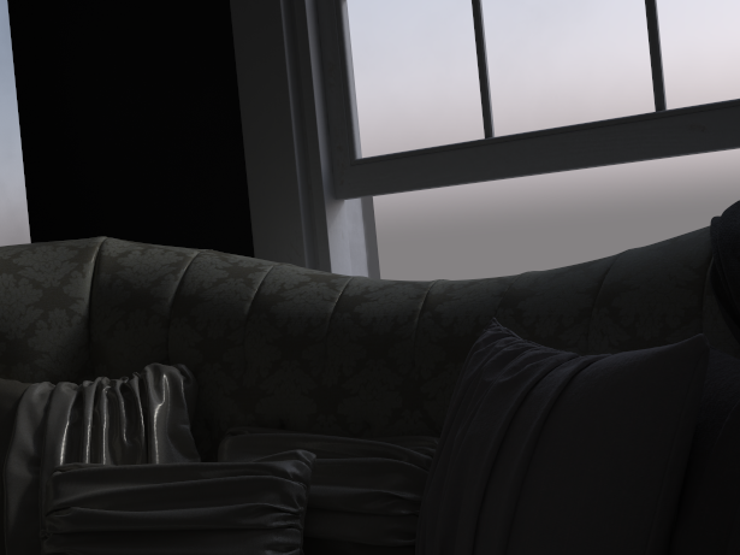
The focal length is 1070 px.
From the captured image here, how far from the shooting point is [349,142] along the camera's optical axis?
2.90 m

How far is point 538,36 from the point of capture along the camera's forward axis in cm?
262

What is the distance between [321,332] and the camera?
2.26 m

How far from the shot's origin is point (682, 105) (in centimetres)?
245

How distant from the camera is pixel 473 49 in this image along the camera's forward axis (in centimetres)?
271

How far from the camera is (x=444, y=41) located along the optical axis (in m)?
2.75

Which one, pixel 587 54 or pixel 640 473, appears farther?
pixel 587 54

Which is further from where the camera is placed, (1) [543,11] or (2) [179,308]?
(1) [543,11]

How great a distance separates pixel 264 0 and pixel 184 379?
3.81 ft

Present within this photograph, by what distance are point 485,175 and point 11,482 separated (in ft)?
4.41

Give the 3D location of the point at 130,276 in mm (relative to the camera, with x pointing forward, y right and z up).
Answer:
(2500, -569, 3)

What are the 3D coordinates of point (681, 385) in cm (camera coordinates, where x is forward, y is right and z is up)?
(149, 42, -15)

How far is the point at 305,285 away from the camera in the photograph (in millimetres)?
2382

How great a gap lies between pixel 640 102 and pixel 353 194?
0.80 metres

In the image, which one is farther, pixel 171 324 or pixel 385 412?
pixel 171 324

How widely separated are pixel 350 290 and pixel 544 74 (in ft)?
2.47

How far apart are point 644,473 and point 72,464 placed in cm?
111

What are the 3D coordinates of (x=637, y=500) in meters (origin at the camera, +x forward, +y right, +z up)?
(1.49, 0.36, -0.30)

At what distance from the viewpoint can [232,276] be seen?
246 cm

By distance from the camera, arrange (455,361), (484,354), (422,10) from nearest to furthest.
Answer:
(484,354) < (455,361) < (422,10)

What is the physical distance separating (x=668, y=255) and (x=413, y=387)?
0.54 metres

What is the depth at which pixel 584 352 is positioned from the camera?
75.6 inches

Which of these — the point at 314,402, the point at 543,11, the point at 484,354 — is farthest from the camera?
the point at 543,11
